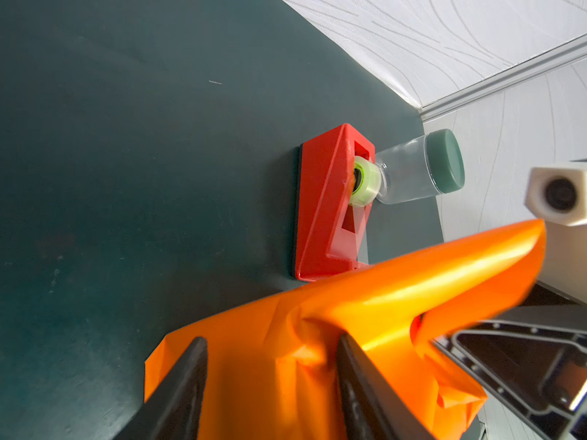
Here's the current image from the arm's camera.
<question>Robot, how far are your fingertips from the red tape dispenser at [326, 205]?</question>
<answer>171 millimeters</answer>
